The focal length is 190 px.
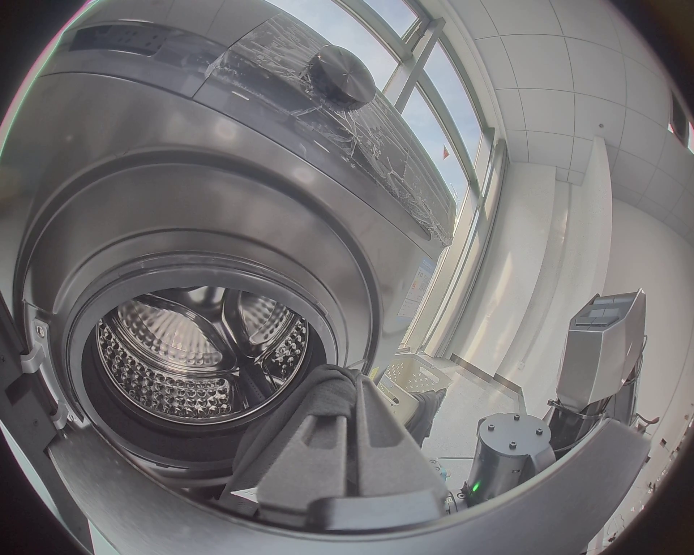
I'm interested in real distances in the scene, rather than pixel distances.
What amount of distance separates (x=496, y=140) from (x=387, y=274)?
295.3 cm

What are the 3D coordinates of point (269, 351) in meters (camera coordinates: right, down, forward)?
(-0.230, 0.219, 0.512)

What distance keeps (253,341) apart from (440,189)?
57.1 cm

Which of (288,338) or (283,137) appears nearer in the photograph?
(283,137)

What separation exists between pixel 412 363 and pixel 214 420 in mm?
876

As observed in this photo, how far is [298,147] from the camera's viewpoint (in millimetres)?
118

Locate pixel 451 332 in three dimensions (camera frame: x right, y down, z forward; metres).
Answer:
(1.204, 0.641, 1.939)

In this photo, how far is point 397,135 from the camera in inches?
6.69

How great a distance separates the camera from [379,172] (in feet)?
0.543

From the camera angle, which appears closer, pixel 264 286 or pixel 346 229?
pixel 264 286

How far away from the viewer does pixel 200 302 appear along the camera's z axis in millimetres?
352

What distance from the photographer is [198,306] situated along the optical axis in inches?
13.85

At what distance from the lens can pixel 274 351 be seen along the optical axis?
0.511m

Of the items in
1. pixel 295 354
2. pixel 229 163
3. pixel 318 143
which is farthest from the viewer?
pixel 295 354

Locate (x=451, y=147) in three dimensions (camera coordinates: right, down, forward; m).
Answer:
(0.940, -1.164, 1.340)

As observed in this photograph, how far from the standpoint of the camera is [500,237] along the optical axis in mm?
1827

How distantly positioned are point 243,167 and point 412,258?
0.753 ft

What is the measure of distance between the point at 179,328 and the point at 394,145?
542mm

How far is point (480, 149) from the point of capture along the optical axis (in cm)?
162.3

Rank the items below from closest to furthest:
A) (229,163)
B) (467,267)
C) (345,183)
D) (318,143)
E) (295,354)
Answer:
(229,163)
(318,143)
(345,183)
(295,354)
(467,267)

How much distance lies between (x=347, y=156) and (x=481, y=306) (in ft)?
7.861

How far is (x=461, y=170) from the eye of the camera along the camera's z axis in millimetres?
1549

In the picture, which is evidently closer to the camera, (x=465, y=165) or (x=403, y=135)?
(x=403, y=135)
